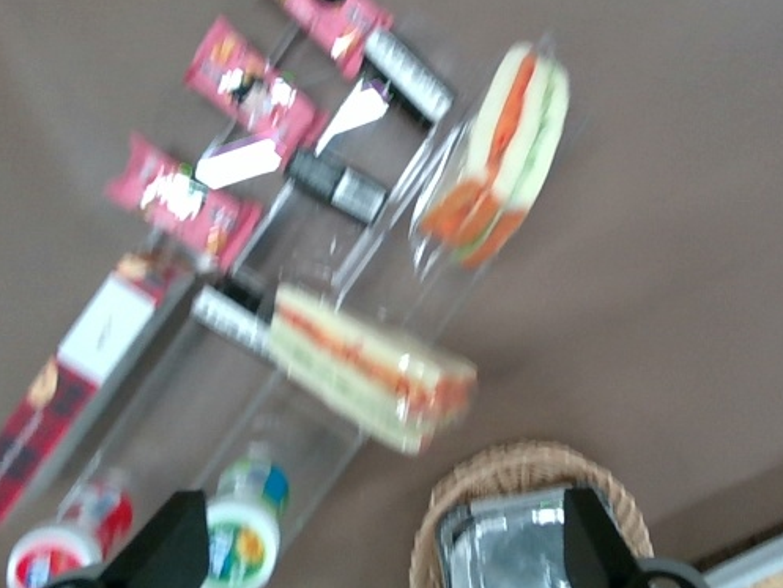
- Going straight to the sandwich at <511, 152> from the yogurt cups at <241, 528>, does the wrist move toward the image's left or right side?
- Right
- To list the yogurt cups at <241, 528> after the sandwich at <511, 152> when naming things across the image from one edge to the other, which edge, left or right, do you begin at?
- Right
